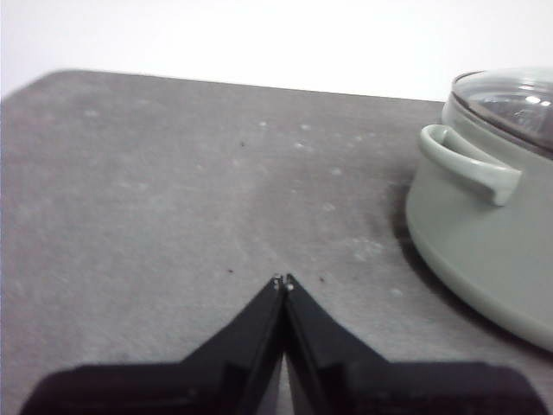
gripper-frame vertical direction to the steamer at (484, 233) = down
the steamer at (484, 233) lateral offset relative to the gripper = 5.2 in to the right
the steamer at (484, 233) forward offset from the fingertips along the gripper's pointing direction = 4.7 in
